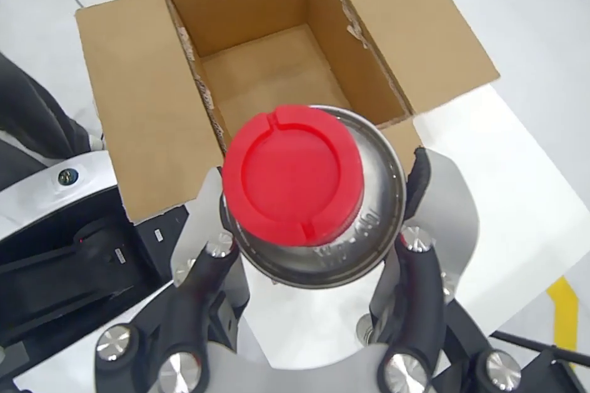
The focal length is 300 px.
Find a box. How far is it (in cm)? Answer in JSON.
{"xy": [259, 18], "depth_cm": 51.6}
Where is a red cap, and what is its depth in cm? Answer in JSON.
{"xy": [292, 172], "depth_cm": 8.1}
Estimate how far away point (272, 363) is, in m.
0.45
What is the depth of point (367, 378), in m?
0.06
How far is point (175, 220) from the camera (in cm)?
84.0
